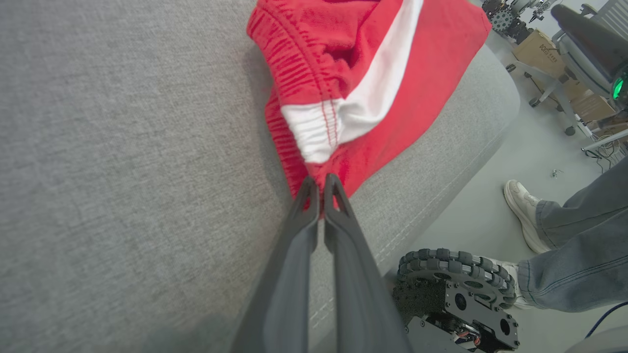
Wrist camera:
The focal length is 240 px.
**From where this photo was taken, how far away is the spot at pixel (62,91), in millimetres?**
87 mm

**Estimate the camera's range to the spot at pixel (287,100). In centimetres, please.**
9 cm

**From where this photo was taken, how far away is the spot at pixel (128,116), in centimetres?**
10 cm

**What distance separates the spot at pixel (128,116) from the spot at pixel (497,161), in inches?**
50 in

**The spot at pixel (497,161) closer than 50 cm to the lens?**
no

